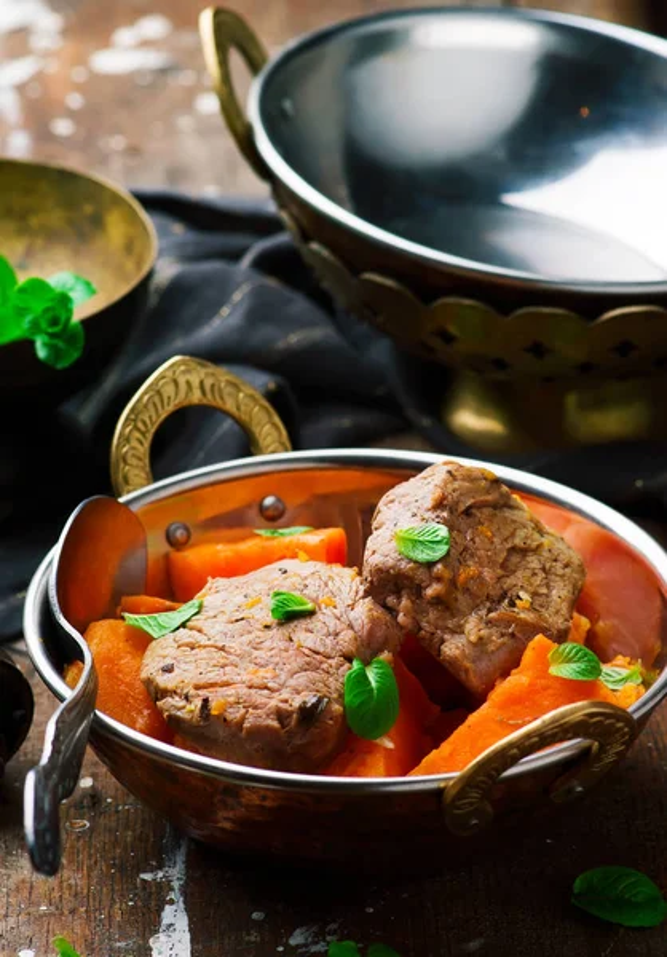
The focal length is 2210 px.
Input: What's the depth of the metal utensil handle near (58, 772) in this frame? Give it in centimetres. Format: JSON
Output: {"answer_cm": 53}
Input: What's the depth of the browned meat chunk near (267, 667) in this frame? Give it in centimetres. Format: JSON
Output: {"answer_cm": 59}
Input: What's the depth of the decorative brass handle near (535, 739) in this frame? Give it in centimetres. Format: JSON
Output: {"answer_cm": 54}
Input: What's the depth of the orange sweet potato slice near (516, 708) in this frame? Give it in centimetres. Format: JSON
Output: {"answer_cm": 58}
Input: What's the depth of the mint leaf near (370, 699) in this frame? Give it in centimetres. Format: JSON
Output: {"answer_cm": 58}
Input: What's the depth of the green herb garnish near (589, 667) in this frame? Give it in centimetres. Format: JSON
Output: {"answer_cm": 59}
